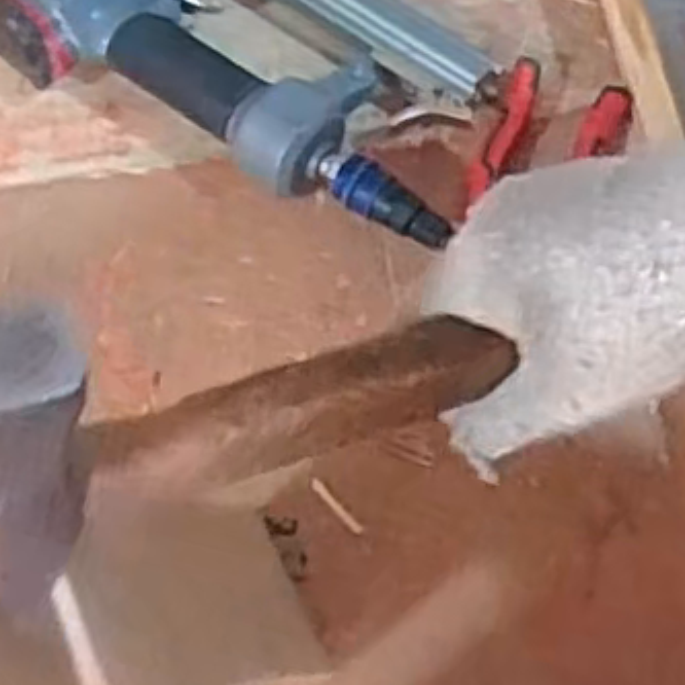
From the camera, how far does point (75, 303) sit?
59.9cm

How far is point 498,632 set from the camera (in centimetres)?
51.8

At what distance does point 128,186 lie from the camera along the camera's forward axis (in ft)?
2.048

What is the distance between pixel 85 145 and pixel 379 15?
171mm

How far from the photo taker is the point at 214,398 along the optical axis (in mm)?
347

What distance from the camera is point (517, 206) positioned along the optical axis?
383 millimetres

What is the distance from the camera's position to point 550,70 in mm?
634

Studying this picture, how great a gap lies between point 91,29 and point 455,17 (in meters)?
0.198

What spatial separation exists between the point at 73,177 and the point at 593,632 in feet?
1.126

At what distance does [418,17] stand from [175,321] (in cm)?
20.9

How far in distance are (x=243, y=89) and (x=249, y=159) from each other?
0.129 ft

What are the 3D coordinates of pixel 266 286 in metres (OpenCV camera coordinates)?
(-0.038, -0.028, 0.599)

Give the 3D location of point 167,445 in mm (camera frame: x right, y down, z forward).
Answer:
(-49, 28, 340)

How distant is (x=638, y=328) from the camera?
1.195 feet

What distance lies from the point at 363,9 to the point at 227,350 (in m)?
0.201

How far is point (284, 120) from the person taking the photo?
0.573 meters

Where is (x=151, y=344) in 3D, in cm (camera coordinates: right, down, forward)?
(-9.3, 0.1, 58.9)

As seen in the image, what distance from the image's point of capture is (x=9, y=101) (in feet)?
2.124
